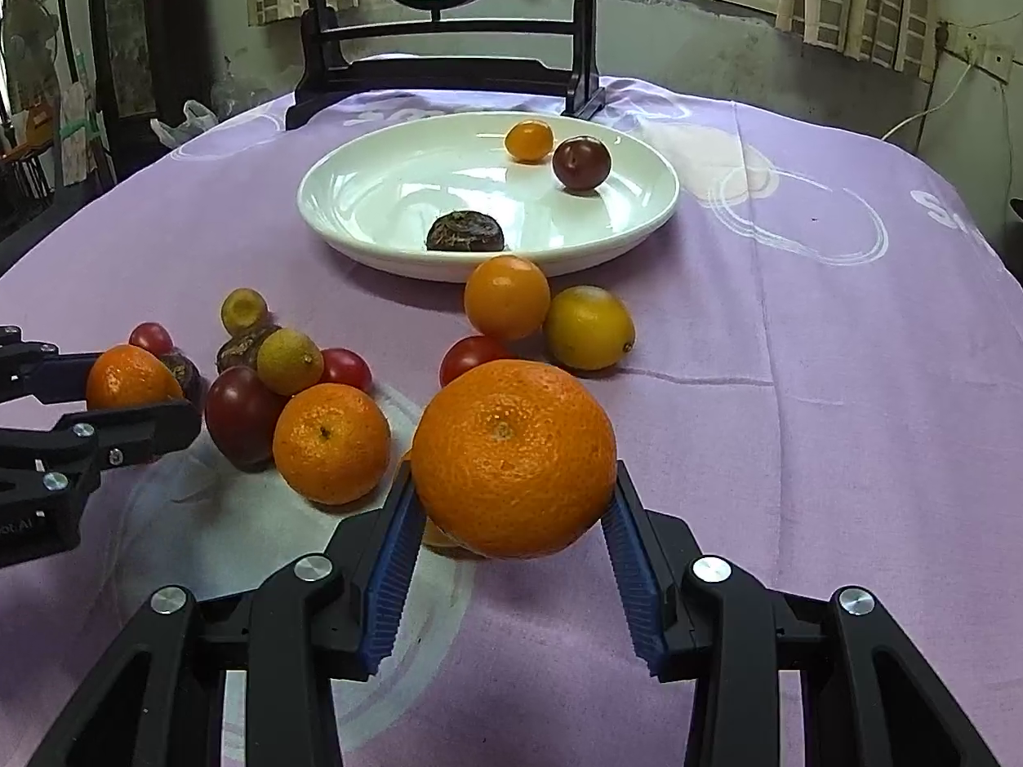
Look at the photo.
The round orange at pixel (x=513, y=452) — how wide is it in reality?
A: 0.04 metres B: 0.10 metres
A: 0.04 metres
For a two-finger grasp, how wide is the yellow fruit at pixel (x=586, y=326)?
A: 0.02 metres B: 0.04 metres
B: 0.04 metres
The white plate at pixel (x=373, y=197) — depth?
A: 0.99 metres B: 0.35 metres C: 0.21 metres D: 0.59 metres
B: 0.35 metres
How far would I have to move to get from the white plate at pixel (x=373, y=197) to the round orange at pixel (x=513, y=452) in a straight line?
A: 0.63 metres B: 0.30 metres
B: 0.30 metres
At what distance from the camera does the round orange at pixel (x=513, y=452) appear?
A: 0.18 metres B: 0.10 metres
B: 0.10 metres
